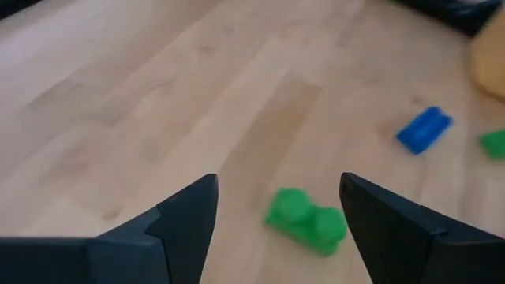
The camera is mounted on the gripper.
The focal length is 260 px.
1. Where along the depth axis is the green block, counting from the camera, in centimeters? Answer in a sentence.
By my estimate, the green block is 20 centimetres from the camera.
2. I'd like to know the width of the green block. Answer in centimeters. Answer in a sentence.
To grasp the green block, the gripper must open about 3 centimetres.
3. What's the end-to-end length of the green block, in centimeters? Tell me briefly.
End to end, the green block spans about 6 centimetres.
